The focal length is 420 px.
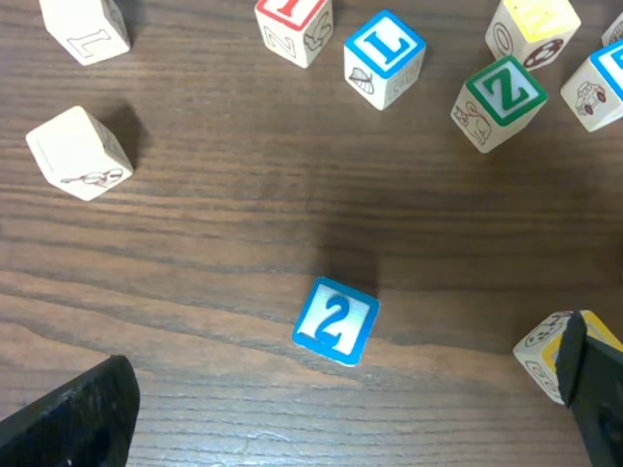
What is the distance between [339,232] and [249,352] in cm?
7.4

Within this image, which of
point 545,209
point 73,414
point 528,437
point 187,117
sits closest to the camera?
point 73,414

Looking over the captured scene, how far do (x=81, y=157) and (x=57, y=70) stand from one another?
87 mm

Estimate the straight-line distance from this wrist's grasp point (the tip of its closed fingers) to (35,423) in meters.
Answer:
0.056

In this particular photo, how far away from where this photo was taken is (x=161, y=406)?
205 mm

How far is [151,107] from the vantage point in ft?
0.795

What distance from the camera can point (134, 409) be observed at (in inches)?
3.80

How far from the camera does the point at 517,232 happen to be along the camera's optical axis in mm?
209

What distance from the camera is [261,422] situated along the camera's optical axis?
7.84 inches

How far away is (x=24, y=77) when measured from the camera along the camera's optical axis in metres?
0.254

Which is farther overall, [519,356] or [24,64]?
[24,64]

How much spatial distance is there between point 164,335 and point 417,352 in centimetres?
12.4

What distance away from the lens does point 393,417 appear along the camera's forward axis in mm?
195

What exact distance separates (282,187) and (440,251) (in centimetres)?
8.9

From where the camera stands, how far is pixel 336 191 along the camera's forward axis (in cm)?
22.2

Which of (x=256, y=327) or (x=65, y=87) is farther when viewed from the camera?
(x=65, y=87)

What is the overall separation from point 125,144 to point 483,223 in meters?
0.198

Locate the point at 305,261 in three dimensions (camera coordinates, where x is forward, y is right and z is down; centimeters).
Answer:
(21.5, -0.3, 1.4)

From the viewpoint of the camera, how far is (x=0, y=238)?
0.758ft

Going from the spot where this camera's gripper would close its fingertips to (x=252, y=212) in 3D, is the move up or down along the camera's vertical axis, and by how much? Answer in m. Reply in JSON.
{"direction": "up", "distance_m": 0.046}

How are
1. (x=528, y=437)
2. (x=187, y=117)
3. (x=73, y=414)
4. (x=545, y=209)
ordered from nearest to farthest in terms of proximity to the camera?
1. (x=73, y=414)
2. (x=528, y=437)
3. (x=545, y=209)
4. (x=187, y=117)

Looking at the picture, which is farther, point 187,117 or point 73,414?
point 187,117

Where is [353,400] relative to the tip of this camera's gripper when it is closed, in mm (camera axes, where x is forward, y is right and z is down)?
(103, 14, 44)

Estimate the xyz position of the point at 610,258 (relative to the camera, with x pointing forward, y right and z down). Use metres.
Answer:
(0.202, 0.152, 0.013)

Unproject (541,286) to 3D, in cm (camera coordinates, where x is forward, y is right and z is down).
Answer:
(20.2, 11.5, 2.6)

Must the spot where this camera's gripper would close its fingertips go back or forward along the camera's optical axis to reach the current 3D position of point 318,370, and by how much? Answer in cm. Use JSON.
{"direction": "forward", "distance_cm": 10.7}

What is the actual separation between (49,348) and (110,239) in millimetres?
60
